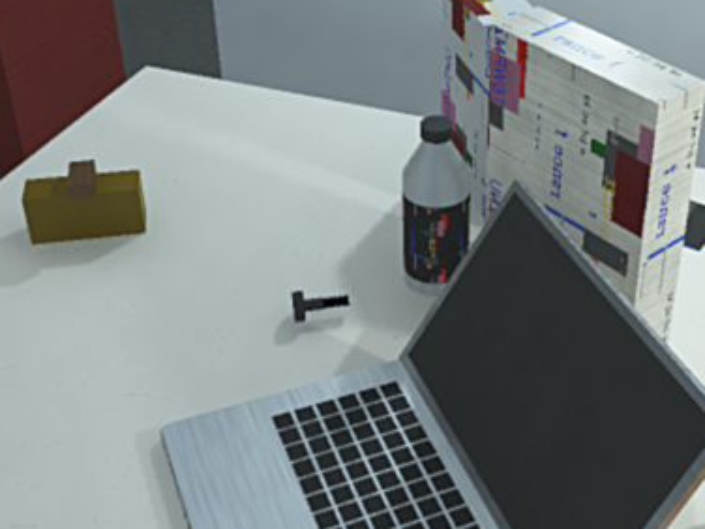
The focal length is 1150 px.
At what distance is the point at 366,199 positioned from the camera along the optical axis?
4.139 ft

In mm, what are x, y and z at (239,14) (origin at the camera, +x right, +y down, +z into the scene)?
(-163, -362, 1674)

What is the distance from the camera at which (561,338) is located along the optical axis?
2.847 feet

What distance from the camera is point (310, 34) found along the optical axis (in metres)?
1.644

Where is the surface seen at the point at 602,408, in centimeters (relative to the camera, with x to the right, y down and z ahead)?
(17.9, 10.3, 81.6)

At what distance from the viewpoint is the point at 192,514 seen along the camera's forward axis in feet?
2.963

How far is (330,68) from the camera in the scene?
1.662m

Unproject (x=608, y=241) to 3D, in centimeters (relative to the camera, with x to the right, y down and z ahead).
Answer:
(21.6, -1.9, 95.6)

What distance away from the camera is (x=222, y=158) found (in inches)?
52.83

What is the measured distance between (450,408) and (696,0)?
70.4 centimetres

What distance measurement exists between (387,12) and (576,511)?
3.040 ft

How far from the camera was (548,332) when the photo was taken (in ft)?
2.892

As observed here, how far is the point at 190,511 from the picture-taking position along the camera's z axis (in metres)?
0.906

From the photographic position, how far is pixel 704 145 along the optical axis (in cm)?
148.7
